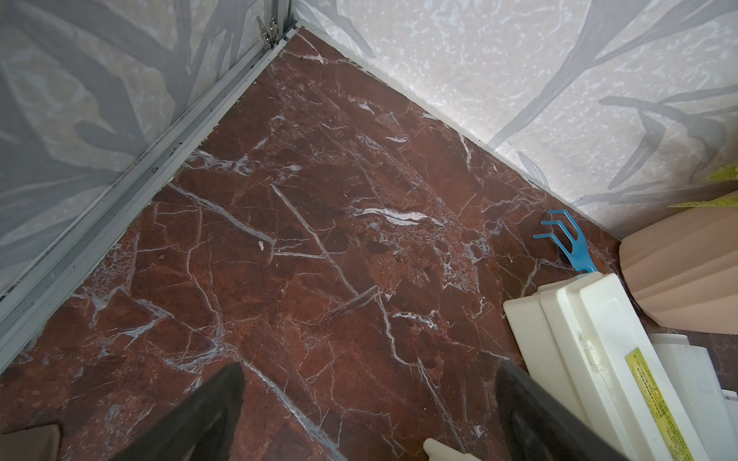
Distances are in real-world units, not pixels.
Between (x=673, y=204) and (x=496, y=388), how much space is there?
590 millimetres

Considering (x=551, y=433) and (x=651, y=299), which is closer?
(x=551, y=433)

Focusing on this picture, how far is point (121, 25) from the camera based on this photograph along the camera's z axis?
0.674 feet

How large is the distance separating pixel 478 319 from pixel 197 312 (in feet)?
0.958

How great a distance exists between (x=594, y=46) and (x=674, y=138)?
0.185m

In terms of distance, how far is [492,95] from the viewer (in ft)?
1.299

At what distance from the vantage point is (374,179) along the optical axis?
0.324 metres

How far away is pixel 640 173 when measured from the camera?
41.6 cm

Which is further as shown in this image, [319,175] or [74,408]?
[319,175]

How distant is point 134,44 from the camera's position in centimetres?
22.2

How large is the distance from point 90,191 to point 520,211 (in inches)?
20.79

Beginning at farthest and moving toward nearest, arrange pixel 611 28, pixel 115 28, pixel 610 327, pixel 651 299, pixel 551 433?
pixel 651 299 → pixel 611 28 → pixel 610 327 → pixel 115 28 → pixel 551 433

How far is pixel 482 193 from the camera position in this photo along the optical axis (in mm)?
389

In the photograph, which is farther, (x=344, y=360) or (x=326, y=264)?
(x=326, y=264)

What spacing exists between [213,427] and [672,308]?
0.599m

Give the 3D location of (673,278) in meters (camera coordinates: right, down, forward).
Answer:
(0.448, 0.068, 0.379)

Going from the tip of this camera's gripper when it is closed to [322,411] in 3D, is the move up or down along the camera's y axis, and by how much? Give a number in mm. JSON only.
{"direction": "down", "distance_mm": 96}

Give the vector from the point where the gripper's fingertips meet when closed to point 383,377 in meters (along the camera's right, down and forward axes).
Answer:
(0.015, 0.083, 0.153)

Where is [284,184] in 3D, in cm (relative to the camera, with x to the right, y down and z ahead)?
(-9.0, -4.5, 27.7)

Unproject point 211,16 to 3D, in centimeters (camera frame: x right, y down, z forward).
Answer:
(-17.4, -22.1, 28.7)

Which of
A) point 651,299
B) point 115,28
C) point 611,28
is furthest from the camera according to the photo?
point 651,299

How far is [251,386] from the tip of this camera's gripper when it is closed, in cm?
16.3

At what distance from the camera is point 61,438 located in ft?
0.541

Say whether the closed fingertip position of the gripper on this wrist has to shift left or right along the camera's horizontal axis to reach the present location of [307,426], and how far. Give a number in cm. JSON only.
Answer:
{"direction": "left", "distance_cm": 5.0}

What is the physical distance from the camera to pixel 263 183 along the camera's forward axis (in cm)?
27.0

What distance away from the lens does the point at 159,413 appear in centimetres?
18.5

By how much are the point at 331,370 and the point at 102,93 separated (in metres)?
0.295
